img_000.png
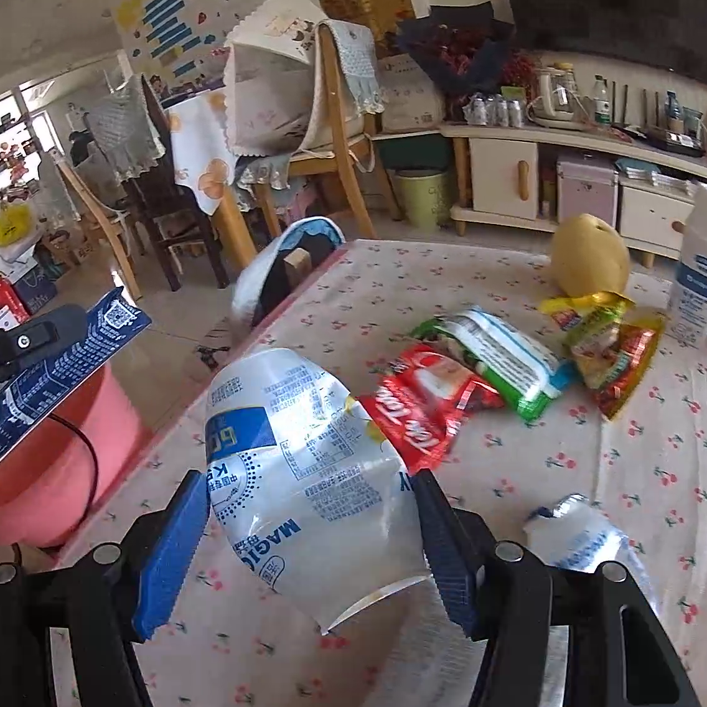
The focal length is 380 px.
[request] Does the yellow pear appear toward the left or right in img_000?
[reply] right
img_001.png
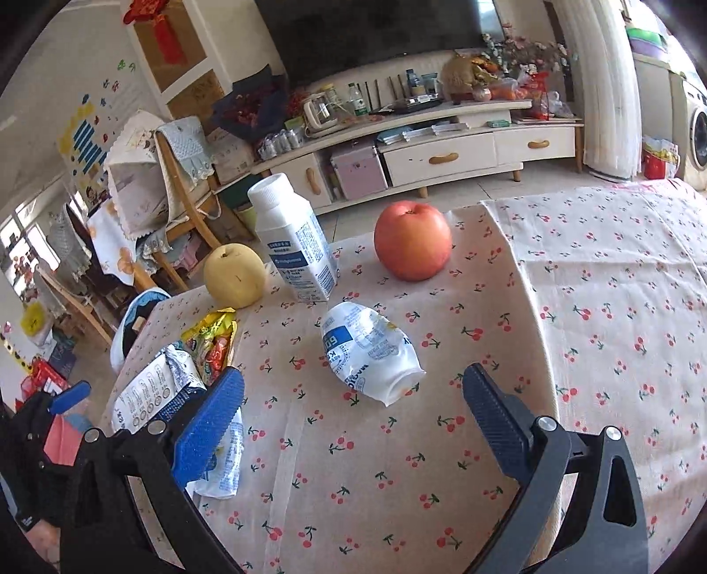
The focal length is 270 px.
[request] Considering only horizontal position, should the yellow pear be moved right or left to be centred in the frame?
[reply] right
